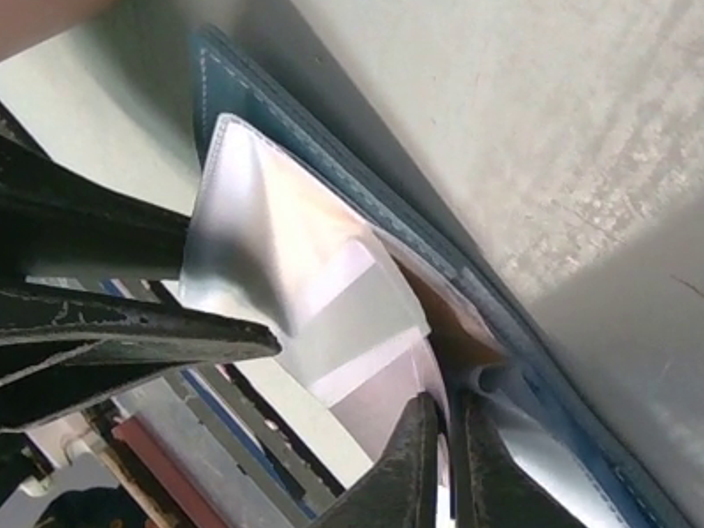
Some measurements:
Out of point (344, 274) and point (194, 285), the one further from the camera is point (194, 285).
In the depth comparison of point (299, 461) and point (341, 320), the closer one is point (341, 320).
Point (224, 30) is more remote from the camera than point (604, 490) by 0.8 in.
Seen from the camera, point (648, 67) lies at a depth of 3.1 in.
